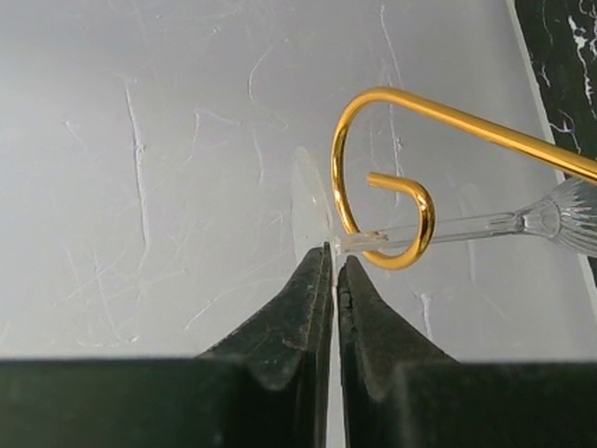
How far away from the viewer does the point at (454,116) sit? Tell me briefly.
It's 13.0 cm away.
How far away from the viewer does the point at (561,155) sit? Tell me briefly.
It's 10.6 cm away.
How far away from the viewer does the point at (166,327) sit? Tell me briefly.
It's 34.7 cm away.
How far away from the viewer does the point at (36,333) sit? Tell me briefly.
It's 32.1 cm away.
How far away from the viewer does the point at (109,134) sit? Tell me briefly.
It's 34.5 cm away.
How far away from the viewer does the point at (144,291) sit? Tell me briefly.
It's 34.4 cm away.
